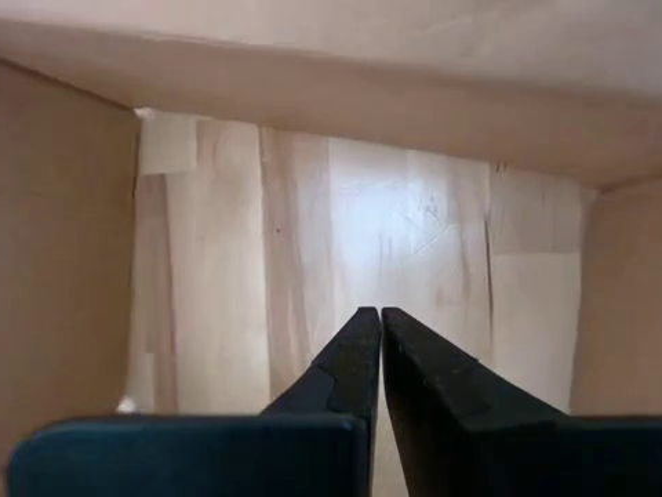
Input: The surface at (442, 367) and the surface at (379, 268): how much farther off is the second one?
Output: The gap is 18.5 centimetres.
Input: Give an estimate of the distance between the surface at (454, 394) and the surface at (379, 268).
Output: About 19.4 centimetres apart.
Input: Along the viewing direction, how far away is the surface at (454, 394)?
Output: Approximately 6.3 centimetres.
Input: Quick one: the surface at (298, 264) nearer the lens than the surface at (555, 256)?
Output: No
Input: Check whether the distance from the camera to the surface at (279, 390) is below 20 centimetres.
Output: No
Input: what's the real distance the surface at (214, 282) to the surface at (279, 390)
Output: Around 8.0 centimetres.
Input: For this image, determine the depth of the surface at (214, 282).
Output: Roughly 29.0 centimetres from the viewpoint.
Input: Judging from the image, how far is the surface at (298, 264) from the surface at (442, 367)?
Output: Just about 20.4 centimetres.
